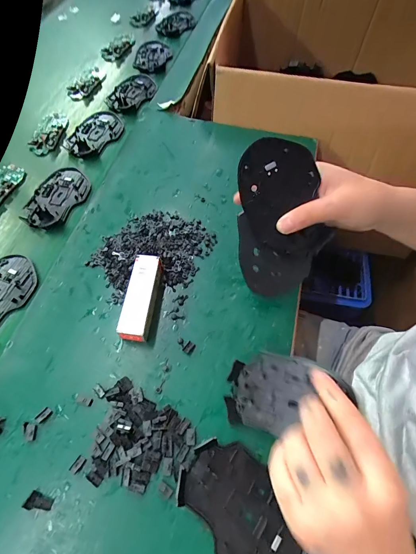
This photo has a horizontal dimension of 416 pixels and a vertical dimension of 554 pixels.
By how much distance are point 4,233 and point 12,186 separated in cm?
8.4

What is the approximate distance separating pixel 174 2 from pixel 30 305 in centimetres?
78.6

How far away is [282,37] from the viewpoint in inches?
25.66

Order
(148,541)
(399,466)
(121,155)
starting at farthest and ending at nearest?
(121,155)
(399,466)
(148,541)

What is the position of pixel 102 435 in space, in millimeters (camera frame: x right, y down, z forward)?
(-98, 148, 279)

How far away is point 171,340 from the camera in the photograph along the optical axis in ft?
1.07

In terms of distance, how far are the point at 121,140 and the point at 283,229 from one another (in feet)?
1.14

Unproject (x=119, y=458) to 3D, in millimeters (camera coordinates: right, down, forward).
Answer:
(-80, 163, 270)

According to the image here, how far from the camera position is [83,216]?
0.41 m

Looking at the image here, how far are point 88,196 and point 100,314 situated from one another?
0.19 metres

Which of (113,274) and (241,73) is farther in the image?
(241,73)

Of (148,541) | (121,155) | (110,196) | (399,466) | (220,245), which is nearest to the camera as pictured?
(148,541)

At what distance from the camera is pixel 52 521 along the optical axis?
25.1cm

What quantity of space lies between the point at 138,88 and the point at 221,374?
1.765 feet

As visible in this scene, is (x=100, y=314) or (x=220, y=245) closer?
(x=100, y=314)

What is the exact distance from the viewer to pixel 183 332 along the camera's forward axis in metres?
0.33

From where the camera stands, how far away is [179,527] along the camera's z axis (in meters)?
0.25

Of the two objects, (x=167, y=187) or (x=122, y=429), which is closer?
(x=122, y=429)

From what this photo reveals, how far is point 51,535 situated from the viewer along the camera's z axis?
0.25m

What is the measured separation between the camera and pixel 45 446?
0.911 feet

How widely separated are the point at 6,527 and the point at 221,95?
24.64 inches

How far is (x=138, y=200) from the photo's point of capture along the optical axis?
0.42 m

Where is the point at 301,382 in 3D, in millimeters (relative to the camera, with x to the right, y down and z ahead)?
(79, 89, 253)
